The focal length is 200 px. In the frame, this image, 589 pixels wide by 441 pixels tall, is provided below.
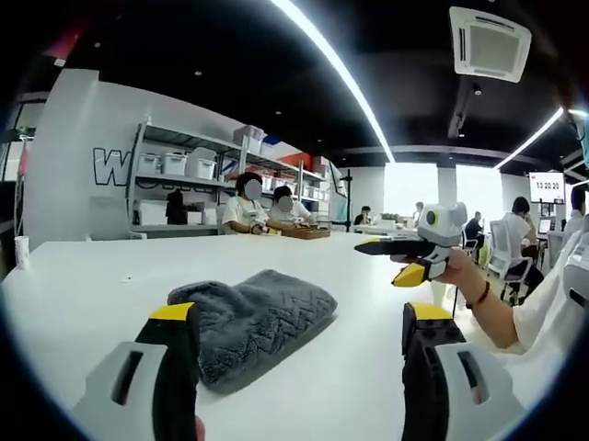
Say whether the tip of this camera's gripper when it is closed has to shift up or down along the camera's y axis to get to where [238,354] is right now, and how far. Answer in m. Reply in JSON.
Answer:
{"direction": "down", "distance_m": 0.084}

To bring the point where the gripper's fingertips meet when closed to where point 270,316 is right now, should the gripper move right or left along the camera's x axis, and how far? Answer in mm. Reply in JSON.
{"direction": "left", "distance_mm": 31}

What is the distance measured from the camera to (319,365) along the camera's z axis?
0.624 ft

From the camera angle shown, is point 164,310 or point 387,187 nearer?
point 164,310

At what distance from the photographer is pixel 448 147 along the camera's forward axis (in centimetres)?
365.4

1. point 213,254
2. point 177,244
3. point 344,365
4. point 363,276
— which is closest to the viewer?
point 344,365

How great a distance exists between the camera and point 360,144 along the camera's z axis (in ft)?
15.356

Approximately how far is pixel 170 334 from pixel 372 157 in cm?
610.4

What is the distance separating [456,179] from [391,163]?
213.0 centimetres

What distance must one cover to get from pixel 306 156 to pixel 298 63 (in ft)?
10.646

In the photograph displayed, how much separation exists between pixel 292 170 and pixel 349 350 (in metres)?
3.854

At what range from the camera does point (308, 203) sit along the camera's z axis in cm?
497.2

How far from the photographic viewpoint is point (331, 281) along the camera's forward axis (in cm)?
50.9

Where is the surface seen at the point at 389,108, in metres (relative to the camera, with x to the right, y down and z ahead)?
(1.696, -2.052, 2.836)

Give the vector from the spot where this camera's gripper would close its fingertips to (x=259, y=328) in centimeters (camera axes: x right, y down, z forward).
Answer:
(-4.2, 7.5, 7.2)

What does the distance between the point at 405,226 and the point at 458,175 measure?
3215 mm

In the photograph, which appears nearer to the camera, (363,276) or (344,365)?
(344,365)

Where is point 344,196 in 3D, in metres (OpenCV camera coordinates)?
(0.549, -0.284, 2.198)

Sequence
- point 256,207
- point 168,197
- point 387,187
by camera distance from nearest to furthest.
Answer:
point 256,207, point 168,197, point 387,187

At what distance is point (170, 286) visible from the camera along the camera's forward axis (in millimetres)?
360

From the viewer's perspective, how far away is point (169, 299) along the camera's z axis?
0.747ft

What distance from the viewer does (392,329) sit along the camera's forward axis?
0.260 meters

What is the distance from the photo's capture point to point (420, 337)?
64 millimetres

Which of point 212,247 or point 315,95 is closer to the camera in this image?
point 212,247

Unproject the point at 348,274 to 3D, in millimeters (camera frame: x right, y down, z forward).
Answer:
(159, 168, 576)

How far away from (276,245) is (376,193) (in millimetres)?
5264

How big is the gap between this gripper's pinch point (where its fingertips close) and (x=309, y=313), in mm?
162
